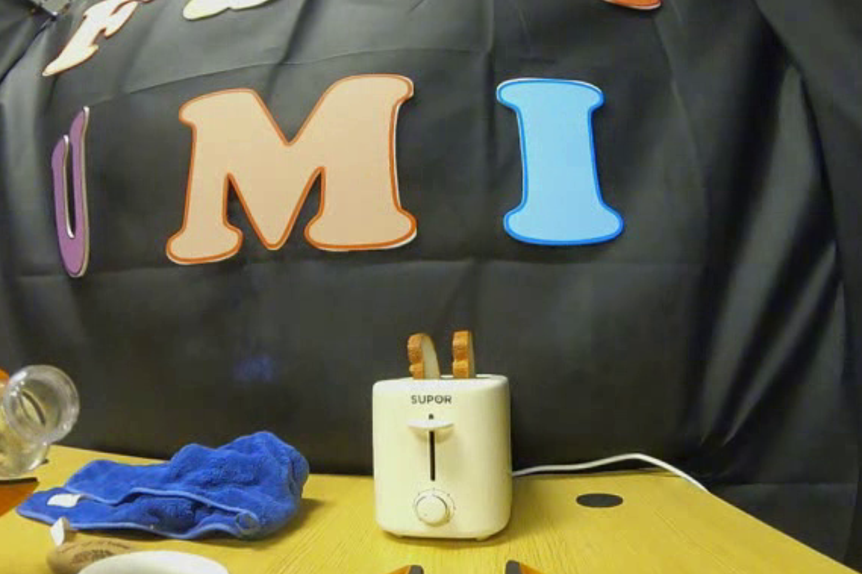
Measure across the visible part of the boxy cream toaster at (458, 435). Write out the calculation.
True size ≈ 13.2 cm
Opposite edges: (371, 439), (509, 434)
Size in pixels = √((509 − 371)² + (439 − 434)²) = 138 px
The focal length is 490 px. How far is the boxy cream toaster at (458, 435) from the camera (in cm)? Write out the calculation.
Distance from the camera = focal length × true size ÷ size in pixels = 490 × 13.2 ÷ 138 = 46.9 cm
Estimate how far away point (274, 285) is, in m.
0.675
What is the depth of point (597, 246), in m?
0.667
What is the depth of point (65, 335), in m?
0.629
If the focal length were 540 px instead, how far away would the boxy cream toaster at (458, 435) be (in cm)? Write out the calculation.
Distance from the camera = focal length × true size ÷ size in pixels = 540 × 13.2 ÷ 138 = 51.7 cm
